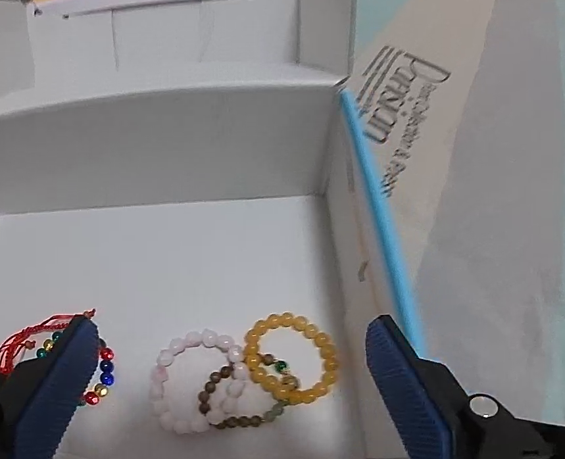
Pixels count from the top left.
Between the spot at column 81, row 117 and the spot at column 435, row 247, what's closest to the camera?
The spot at column 81, row 117.
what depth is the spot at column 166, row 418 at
I'd say 24.9 cm.
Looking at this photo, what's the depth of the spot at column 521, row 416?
That's 25.5 cm.
